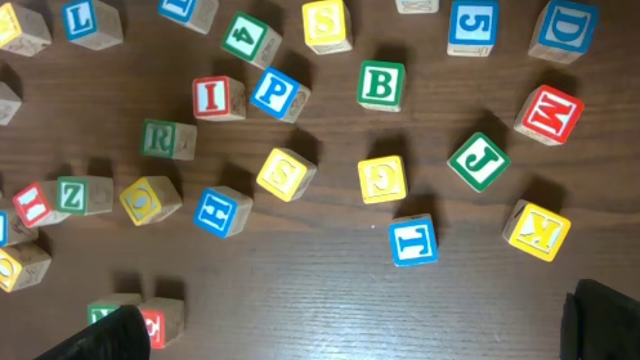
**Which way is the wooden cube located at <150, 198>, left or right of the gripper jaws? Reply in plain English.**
Relative to my fingers, the wooden cube located at <150, 198> is on my left.

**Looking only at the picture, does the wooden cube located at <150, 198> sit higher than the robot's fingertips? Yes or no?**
Yes.

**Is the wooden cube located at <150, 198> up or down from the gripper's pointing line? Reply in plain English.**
In the gripper frame, the vertical direction toward the wooden cube located at <150, 198> is down.

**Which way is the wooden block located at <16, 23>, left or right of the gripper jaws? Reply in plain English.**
Relative to my fingers, the wooden block located at <16, 23> is on my left.

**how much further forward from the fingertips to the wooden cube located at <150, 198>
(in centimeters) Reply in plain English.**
The gripper's remaining advance to be level with the wooden cube located at <150, 198> is 21.9 centimeters.

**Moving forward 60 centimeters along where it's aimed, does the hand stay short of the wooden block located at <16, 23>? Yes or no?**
No.

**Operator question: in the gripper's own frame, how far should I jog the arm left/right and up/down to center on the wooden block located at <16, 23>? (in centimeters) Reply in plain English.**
In the end effector's frame, pointing the fingers straight at the wooden block located at <16, 23> calls for a shift of 28.2 centimeters to the left and 4.3 centimeters up.

